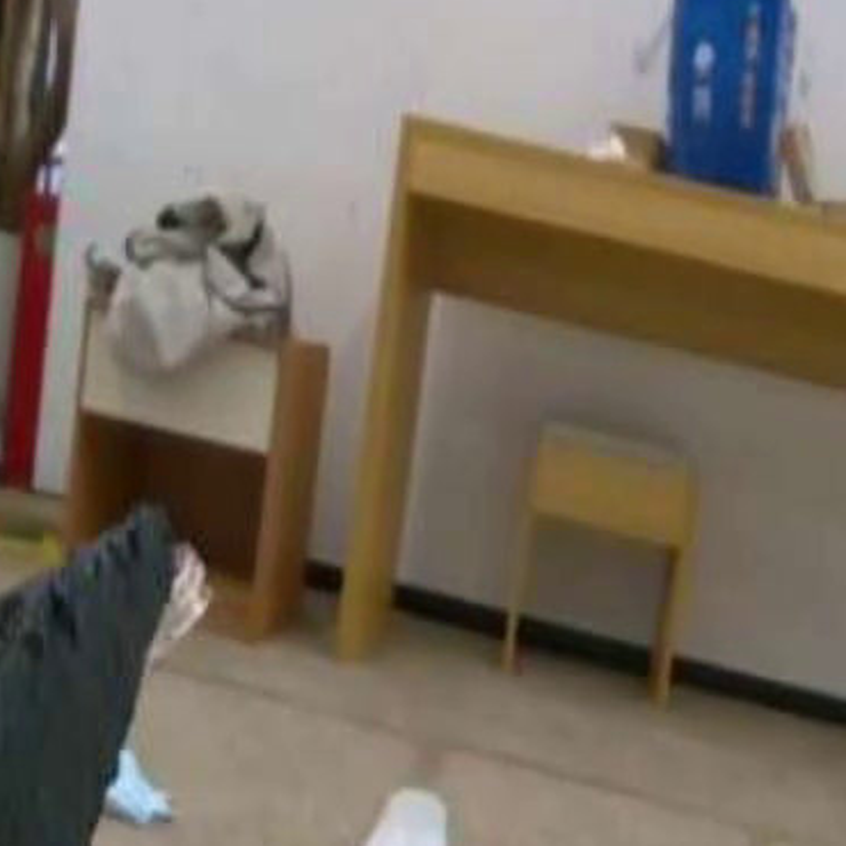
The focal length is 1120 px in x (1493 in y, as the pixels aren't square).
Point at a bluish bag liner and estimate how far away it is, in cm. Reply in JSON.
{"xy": [732, 65], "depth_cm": 203.2}
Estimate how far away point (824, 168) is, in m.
2.39
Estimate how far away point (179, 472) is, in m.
2.30
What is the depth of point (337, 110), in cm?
249.6
